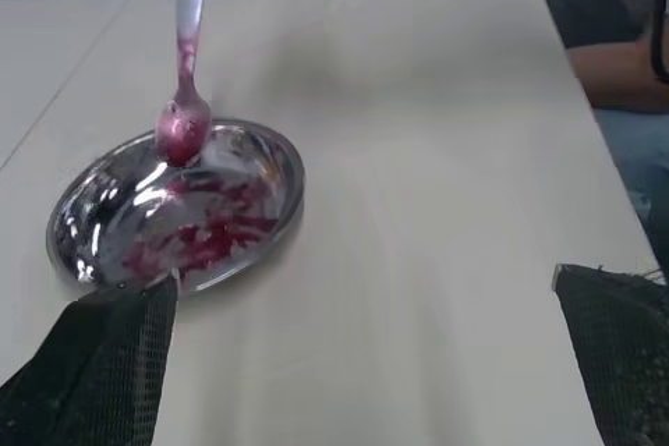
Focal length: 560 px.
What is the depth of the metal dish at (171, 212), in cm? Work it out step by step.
Actual span ≈ 13.4 cm
Endpoints: (59, 269), (296, 150)
Span in pixels = √((296 - 59)² + (269 - 150)²) = 265 px
Distance from the camera = focal length · actual span / span in pixels = 560 · 13.4 / 265 = 28.3 cm
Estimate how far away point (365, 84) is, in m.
0.38
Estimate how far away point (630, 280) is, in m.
0.08
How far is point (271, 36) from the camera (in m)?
0.46
